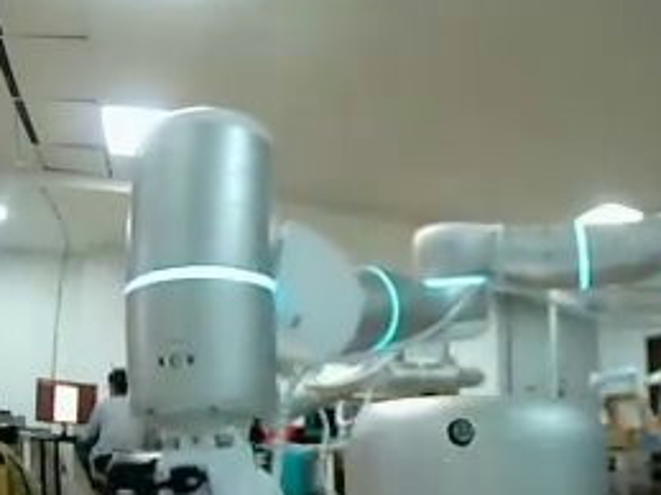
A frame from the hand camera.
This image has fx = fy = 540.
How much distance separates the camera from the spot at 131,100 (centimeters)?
292.1 cm.
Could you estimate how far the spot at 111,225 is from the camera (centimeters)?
443.8 cm.
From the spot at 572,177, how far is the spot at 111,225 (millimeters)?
3700 mm.
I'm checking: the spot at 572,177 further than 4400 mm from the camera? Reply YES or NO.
NO.
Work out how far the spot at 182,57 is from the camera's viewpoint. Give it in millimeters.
2558 mm.
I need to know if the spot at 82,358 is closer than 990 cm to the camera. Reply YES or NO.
YES.
